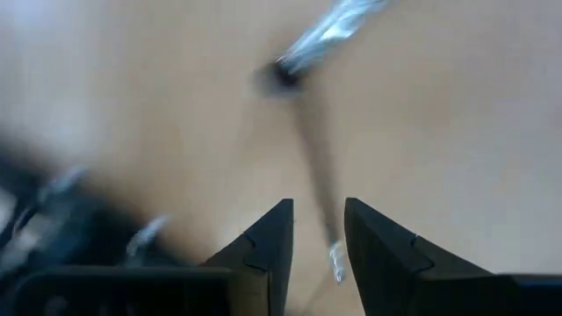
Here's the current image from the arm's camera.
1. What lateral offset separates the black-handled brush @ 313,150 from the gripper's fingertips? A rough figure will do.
right: 1 centimeter
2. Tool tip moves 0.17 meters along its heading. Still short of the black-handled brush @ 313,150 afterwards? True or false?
false
